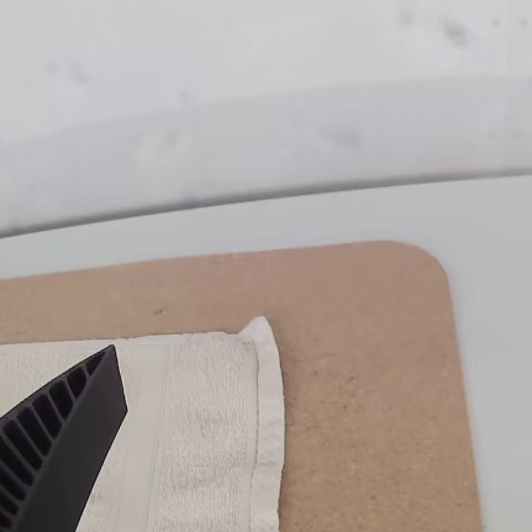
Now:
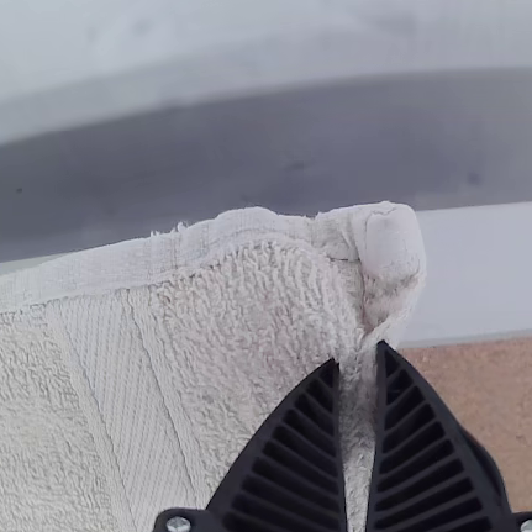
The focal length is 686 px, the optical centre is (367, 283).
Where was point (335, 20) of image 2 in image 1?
[308, 125]
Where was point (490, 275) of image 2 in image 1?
[358, 211]
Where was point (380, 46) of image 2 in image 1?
[341, 146]
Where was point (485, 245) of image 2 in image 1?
[358, 199]
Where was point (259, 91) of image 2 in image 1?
[256, 182]
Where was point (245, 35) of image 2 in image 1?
[246, 135]
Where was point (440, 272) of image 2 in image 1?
[330, 211]
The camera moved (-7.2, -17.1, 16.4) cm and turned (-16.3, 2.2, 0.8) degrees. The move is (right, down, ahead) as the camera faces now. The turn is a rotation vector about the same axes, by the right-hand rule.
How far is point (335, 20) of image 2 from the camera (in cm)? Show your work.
Match in image 1: (308, 125)
Lens distortion: too large to triangulate
Estimated depth ≈ 49.6 cm
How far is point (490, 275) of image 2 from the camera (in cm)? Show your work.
Match in image 1: (358, 211)
Lens distortion: small
With the camera's turn undone = (358, 211) rotated by (16.3, -2.2, -0.8) degrees = (327, 2)
Shift in y = 2 − 275 = -273 px
Pixels from centre = 2 − 283 = -281 px
Depth = (focal length × move down − pixels from centre × move ahead) ÷ shift = (686 × (-17.1) − (-281) × 16.4) ÷ (-273) = (-11730.6 − (-4608.4)) ÷ (-273) = -7122.2 ÷ (-273) = 26.1 cm
